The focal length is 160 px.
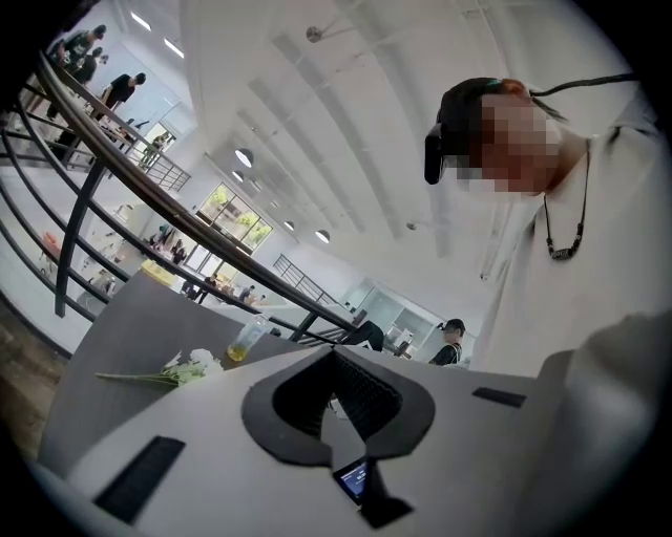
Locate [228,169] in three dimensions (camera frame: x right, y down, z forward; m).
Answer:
(-4.073, -3.888, 4.937)

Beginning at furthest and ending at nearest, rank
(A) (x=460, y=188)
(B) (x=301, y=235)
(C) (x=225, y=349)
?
1. (B) (x=301, y=235)
2. (A) (x=460, y=188)
3. (C) (x=225, y=349)

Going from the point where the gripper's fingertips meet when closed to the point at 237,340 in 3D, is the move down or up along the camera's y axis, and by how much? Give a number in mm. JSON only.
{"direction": "down", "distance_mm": 178}

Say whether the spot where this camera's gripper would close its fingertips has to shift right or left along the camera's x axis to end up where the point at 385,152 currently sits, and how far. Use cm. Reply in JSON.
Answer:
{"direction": "right", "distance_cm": 98.4}

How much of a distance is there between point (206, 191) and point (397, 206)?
23.211ft

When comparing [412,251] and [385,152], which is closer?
[385,152]

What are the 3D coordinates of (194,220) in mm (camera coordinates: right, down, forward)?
(-552, -192, 503)

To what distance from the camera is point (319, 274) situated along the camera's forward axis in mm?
6174

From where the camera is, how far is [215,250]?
58.3 cm

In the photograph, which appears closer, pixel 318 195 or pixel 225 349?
pixel 225 349

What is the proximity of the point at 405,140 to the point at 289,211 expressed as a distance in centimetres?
592.4

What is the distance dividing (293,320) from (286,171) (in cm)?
455.9

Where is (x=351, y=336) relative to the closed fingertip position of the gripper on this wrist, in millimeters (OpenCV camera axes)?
(139, 489, 1100)

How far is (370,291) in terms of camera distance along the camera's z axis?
5637 millimetres

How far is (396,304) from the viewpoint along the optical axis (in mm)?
5262

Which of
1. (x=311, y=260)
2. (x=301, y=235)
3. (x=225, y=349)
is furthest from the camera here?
(x=301, y=235)

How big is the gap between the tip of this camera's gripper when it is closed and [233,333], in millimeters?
655

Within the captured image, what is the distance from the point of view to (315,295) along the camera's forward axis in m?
5.794

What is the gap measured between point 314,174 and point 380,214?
2245 millimetres

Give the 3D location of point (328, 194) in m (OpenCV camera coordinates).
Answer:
(-0.153, -2.383, 4.807)

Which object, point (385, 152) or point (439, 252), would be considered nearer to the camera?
point (385, 152)

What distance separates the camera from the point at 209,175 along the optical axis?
16.195ft

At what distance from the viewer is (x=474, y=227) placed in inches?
91.58

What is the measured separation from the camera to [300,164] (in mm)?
4152

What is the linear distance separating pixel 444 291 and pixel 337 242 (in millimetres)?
4400

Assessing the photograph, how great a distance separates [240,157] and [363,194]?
316.1 cm

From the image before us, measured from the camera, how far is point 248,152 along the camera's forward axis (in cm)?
275.8
